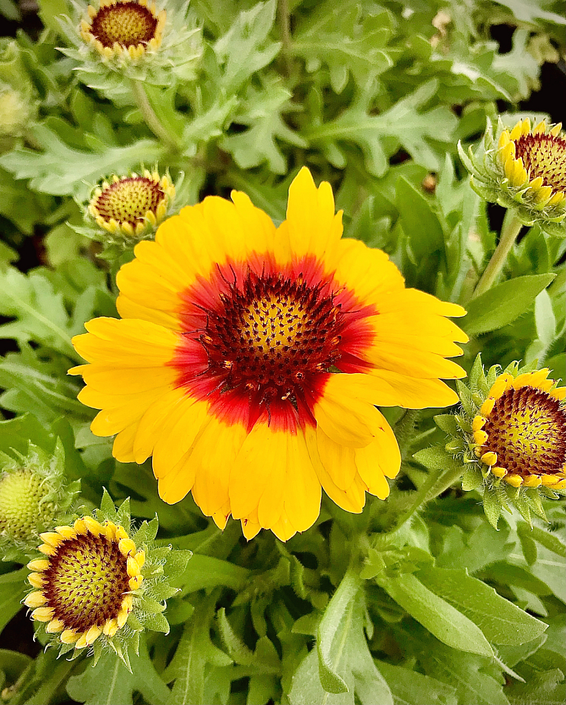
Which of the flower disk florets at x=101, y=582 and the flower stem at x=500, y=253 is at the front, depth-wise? The flower disk florets
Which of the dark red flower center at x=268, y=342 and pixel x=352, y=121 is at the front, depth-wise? The dark red flower center at x=268, y=342
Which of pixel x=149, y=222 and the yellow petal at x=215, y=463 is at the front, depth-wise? The yellow petal at x=215, y=463
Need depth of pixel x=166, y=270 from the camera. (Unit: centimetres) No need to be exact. 14 centimetres
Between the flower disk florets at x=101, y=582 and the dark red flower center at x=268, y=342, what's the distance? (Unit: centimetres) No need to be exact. 5 centimetres
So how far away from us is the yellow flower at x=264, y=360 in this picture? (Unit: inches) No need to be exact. 5 inches
